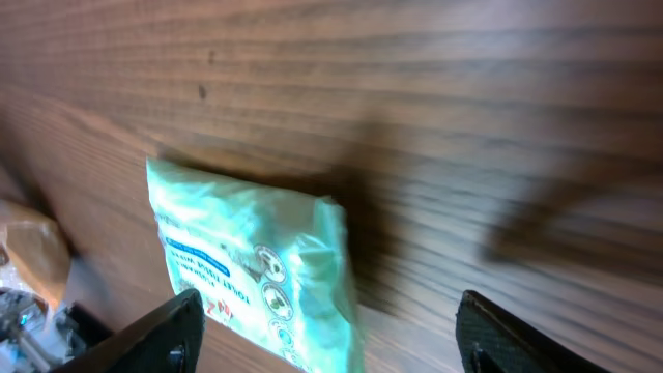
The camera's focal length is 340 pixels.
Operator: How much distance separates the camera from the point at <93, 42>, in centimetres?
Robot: 15.8 cm.
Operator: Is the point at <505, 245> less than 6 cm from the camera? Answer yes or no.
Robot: No.
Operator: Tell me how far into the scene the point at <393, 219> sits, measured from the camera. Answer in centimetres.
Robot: 11.3 cm.
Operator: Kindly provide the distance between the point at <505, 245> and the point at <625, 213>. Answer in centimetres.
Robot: 2.8 cm.
